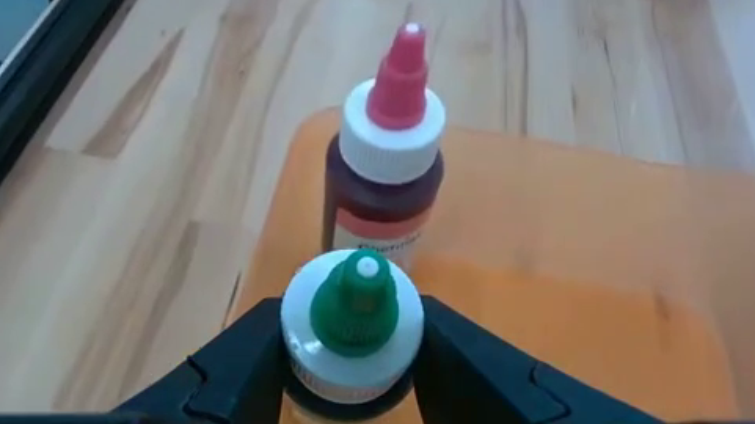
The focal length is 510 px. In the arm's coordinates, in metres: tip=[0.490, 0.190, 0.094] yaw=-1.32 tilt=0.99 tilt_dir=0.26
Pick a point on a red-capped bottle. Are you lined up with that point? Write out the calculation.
Red-capped bottle: pixel (385, 159)
Where the gripper would land if it went straight down: (351, 323)
Offset right in the image: about 0.010 m
Offset up in the image: about 0.045 m
Image right, in the arm's axes = (cos(yaw), sin(yaw)) = (cos(-1.32), sin(-1.32)) = (0.248, -0.969)
Image up, in the arm's axes = (-sin(yaw), cos(yaw)) = (0.969, 0.248)
Move = offset right * image right + offset up * image up = 0.010 * (0.248, -0.969) + 0.045 * (0.969, 0.248) = (0.046, 0.001) m
New position = tip + move = (0.490, 0.190) + (0.046, 0.001) = (0.536, 0.191) m
Distance to move = sqrt(0.046^2 + 0.001^2) = 0.046 m
Lined up (within 0.02 m)? 0.046 >= 0.02, so no
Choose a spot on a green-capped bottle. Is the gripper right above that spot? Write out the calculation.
Green-capped bottle: pixel (350, 332)
Where the gripper would land if it went straight down: (351, 323)
Offset right in the image: about -0.002 m
Offset up in the image: about -0.012 m
Image right, in the arm's axes = (cos(yaw), sin(yaw)) = (cos(-1.32), sin(-1.32)) = (0.248, -0.969)
Image up, in the arm's axes = (-sin(yaw), cos(yaw)) = (0.969, 0.248)
Move = offset right * image right + offset up * image up = -0.002 * (0.248, -0.969) + (-0.012) * (0.969, 0.248) = (-0.012, -0.001) m
New position = tip + move = (0.490, 0.190) + (-0.012, -0.001) = (0.478, 0.189) m
Distance to move = sqrt((-0.012)^2 + (-0.001)^2) = 0.012 m
Lined up (within 0.02 m)? 0.012 < 0.02, so yes
